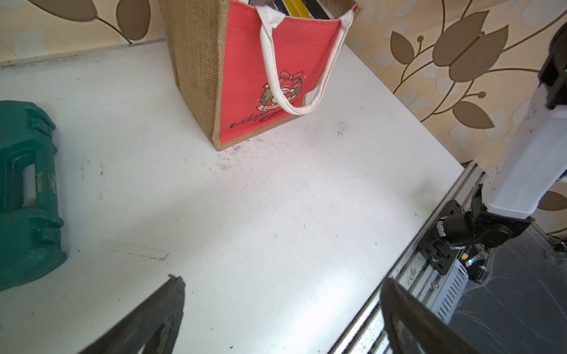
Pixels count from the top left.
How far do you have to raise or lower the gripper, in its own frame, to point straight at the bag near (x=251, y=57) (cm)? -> 10.3 cm up
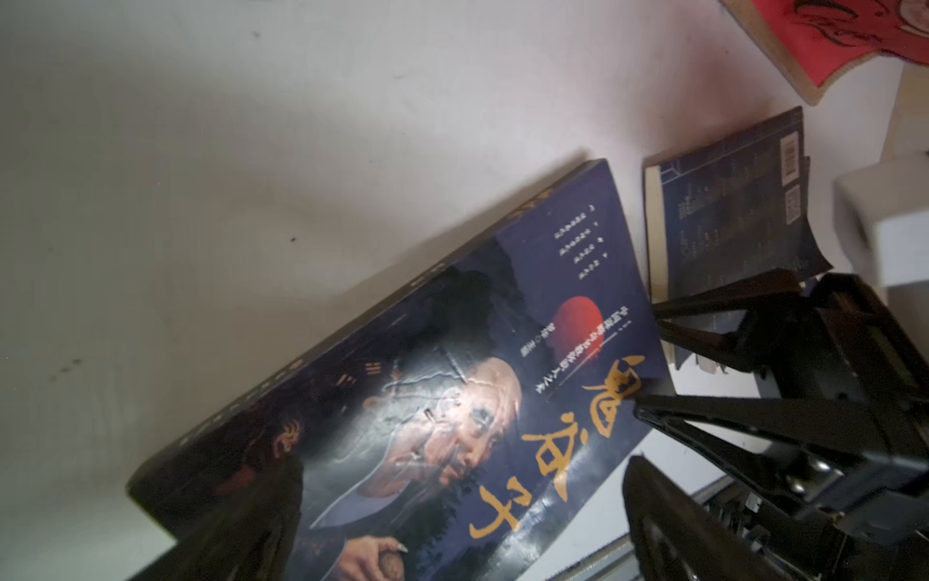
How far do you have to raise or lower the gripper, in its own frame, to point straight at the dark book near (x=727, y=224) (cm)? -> 2.5 cm up
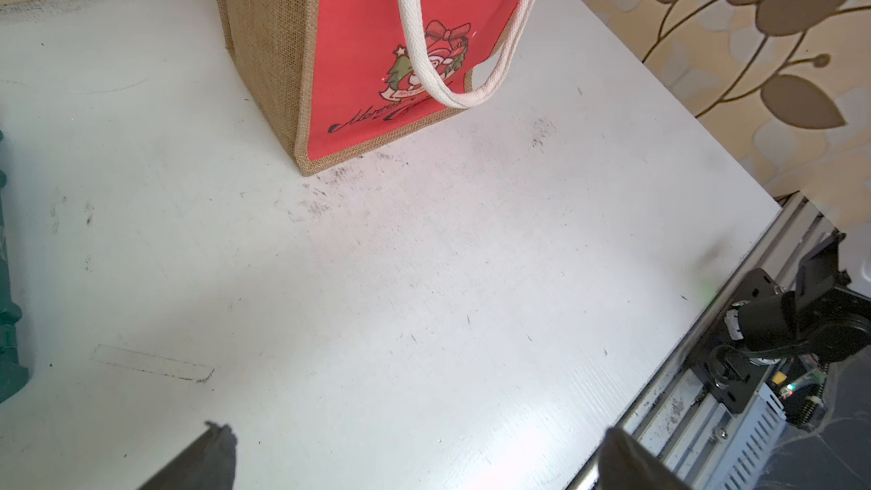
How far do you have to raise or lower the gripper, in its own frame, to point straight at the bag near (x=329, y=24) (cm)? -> 9.8 cm up
